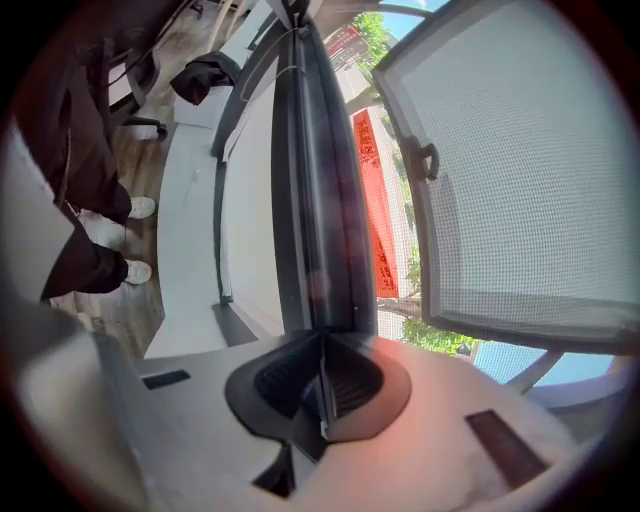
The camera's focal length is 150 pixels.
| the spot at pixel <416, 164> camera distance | 0.30m |
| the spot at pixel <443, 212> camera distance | 0.28m |
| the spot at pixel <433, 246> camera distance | 0.30m |
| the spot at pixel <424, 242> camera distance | 0.31m |
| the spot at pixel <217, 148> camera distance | 0.69m |
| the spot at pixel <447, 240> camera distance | 0.28m |
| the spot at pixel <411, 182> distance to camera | 0.31m |
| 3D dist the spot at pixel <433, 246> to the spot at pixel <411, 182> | 0.16m |
